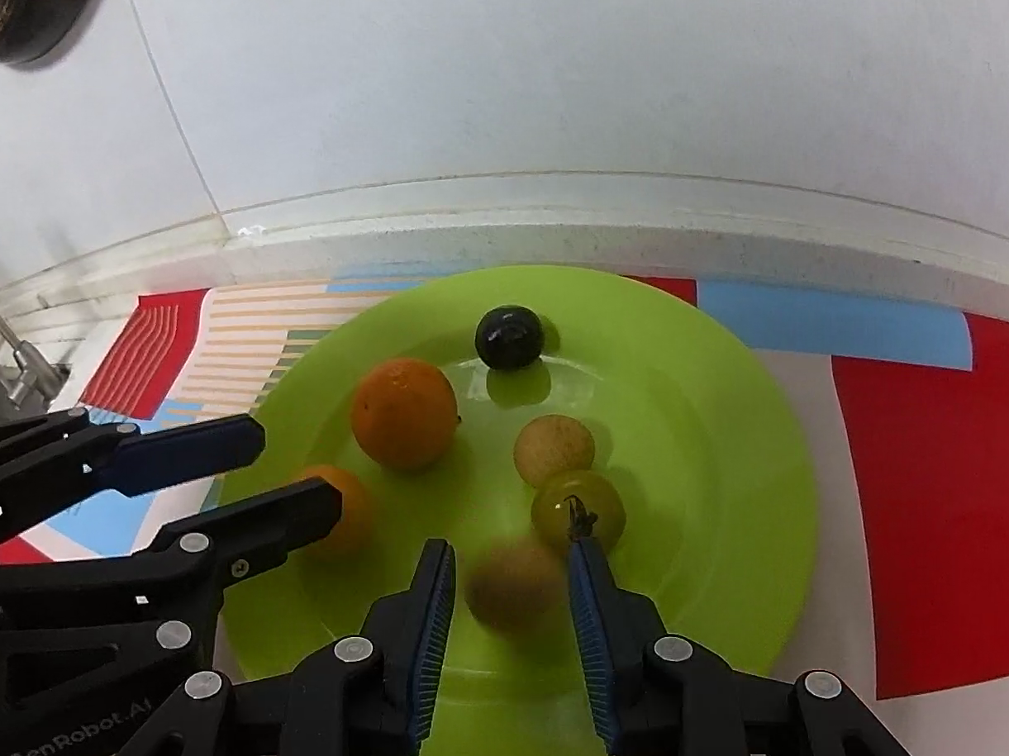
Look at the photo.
Q: How far is the dark round fruit at (511, 338) from where the picture was taken?
(A) 203 mm (B) 308 mm
A: (A)
Q: What distance is the large orange at (405, 405) from the camera at?
(A) 172 mm (B) 79 mm
A: (A)
Q: teleop here, will the large orange at (405, 405) fit between the pads at 20 mm open?
(A) No (B) Yes
A: (A)
